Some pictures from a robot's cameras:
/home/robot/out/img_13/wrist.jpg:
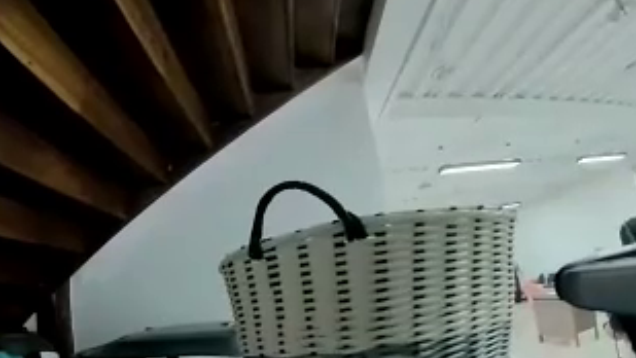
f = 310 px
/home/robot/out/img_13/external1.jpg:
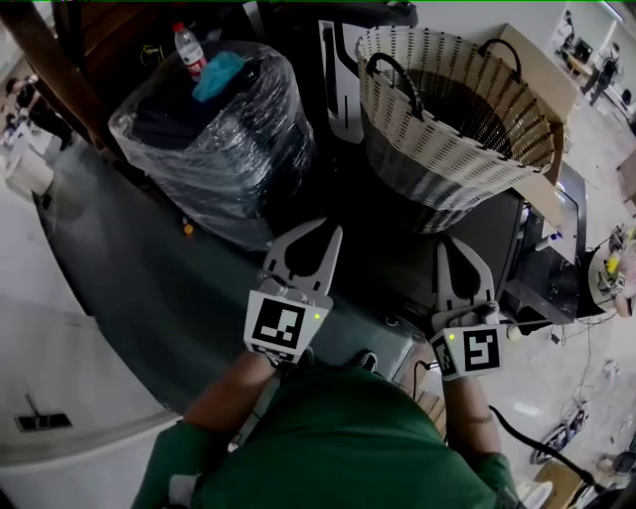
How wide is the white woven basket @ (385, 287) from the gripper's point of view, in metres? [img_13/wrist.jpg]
0.137 metres

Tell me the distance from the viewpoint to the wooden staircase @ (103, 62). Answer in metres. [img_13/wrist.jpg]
0.790 metres

